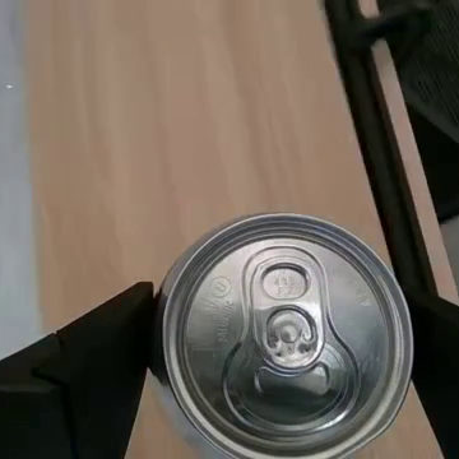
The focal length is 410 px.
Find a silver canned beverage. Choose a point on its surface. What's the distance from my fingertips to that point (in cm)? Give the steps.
Where the fingertips would meet: pixel (279, 301), depth ≈ 10.9 cm
Silver canned beverage: pixel (282, 358), depth ≈ 8.9 cm
Ahead = object depth − fingertip depth = 8.9 − 10.9 = -2.0 cm
Right of the fingertips ≈ -0.1 cm
Down from the fingertips ≈ 0.9 cm
Total distance = √(ahead² + right² + down²) = √((-2.0)² + (-0.1)² + 0.9²) = 2.2 cm
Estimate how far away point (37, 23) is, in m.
0.260
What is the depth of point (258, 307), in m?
0.092
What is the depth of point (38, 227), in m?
0.229
